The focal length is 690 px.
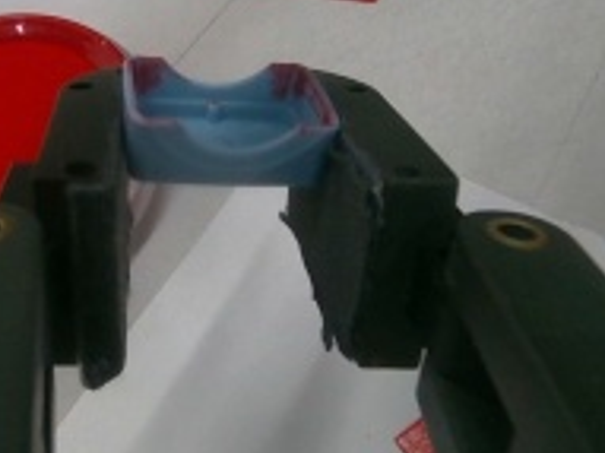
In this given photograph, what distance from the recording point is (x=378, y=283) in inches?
2.84

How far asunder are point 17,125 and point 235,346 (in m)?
0.07

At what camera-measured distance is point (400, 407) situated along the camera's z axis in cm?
13.5

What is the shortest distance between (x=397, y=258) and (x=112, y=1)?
152 millimetres

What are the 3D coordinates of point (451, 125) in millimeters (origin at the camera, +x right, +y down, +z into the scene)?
(34, -24, 169)

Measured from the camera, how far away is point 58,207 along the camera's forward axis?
0.07 metres

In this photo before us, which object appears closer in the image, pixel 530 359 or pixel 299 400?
pixel 530 359

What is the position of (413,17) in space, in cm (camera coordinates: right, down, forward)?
(2.8, -5.5, 18.8)

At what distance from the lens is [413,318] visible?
0.242 feet

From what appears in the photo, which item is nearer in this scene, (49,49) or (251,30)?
(49,49)

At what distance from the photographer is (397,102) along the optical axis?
0.17m

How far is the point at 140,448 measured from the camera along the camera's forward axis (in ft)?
0.42

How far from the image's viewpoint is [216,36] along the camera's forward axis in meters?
0.18

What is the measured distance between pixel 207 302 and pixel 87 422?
3.4 centimetres

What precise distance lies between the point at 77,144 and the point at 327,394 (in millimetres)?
79

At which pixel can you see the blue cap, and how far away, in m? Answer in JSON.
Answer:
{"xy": [223, 125], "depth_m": 0.078}

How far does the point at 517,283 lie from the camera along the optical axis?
0.07 metres

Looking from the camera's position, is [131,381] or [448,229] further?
[131,381]
